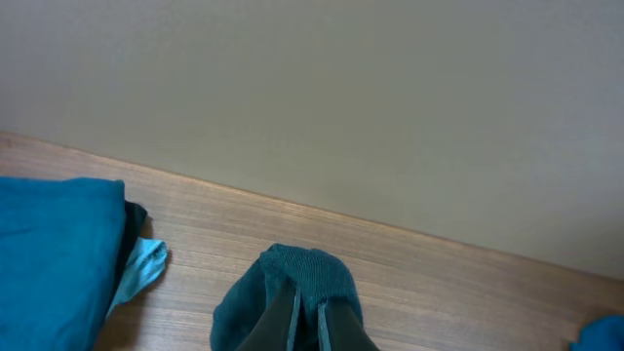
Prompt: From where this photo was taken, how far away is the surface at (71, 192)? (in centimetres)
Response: I'd say 42.7 centimetres.

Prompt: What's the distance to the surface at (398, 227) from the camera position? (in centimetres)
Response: Somewhere near 67.2 centimetres.

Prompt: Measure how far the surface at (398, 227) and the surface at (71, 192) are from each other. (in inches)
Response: It's about 22.6 inches.

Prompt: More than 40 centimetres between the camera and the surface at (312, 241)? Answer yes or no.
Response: yes

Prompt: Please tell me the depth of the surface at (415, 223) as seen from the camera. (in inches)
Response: It's 25.8 inches away.

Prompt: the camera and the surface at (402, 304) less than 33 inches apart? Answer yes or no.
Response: yes

